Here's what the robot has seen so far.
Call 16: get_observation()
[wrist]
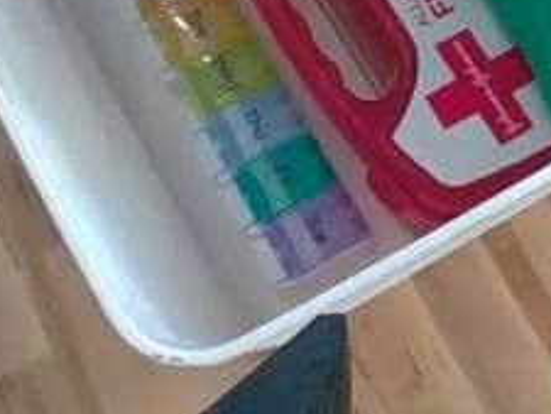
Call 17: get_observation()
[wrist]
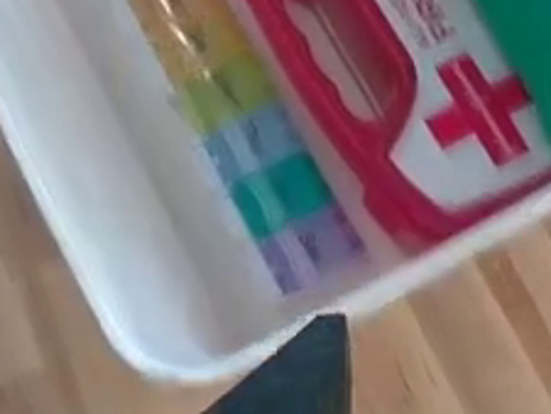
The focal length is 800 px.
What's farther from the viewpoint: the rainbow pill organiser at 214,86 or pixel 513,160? The rainbow pill organiser at 214,86.
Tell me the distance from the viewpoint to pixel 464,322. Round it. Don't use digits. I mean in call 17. Forty-one centimetres.
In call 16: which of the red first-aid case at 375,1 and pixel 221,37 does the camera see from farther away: Pixel 221,37.
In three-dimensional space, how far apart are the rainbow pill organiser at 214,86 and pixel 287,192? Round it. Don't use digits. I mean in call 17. Seven centimetres.
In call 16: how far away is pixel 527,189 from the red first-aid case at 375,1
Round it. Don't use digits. Eighteen centimetres.
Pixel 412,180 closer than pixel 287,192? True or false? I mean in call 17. True.
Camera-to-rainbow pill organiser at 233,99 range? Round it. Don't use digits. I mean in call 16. Forty-three centimetres.
